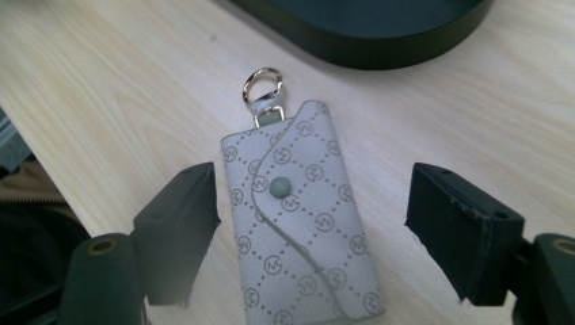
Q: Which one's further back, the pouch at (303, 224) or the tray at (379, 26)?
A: tray
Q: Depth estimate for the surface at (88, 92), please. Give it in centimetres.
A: 22.1
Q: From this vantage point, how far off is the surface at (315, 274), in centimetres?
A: 13.3
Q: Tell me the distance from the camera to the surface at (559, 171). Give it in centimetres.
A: 14.7
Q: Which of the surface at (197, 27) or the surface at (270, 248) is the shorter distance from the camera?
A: surface at (270, 248)
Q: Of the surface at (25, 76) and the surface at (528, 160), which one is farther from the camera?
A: surface at (25, 76)
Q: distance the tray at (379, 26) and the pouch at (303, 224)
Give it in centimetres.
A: 13.4
